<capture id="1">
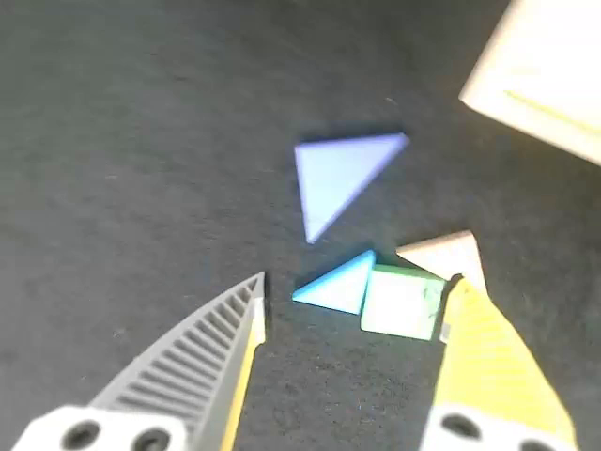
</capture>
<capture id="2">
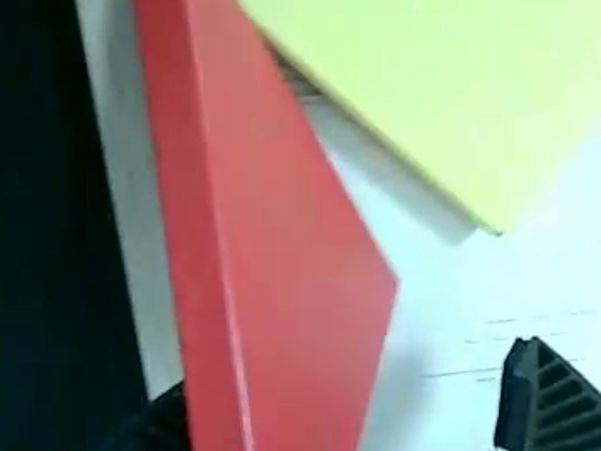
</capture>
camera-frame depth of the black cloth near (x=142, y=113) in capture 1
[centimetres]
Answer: Maybe 20.2 cm.
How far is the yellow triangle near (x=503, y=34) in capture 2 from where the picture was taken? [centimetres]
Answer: It's 12.4 cm away.
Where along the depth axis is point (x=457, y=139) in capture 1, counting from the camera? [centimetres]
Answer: Estimated at 18.5 cm.
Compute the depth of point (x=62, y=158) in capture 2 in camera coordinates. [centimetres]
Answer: 12.1 cm.
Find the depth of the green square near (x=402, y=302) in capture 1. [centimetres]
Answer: About 20.6 cm from the camera.
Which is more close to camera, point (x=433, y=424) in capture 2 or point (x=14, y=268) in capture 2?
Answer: Point (x=14, y=268) in capture 2 is nearer.
